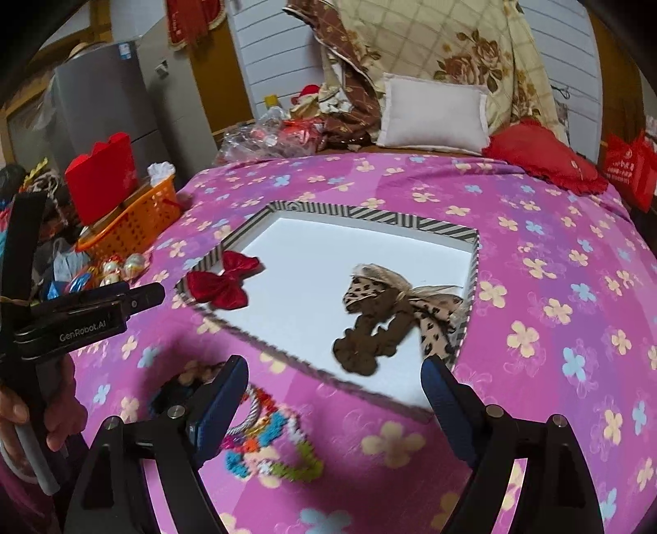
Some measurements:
shallower of the surface at (477,226) and the surface at (496,334) = the surface at (496,334)
the surface at (501,330) observed depth = 20.9 centimetres
the surface at (214,441) z distance from camera = 6.9 centimetres
the surface at (154,329) vs the surface at (288,204) nearer = the surface at (154,329)
camera range to the surface at (450,241) = 29.4 centimetres
straight-line distance the surface at (214,441) to the surface at (154,329) = 31.3 centimetres
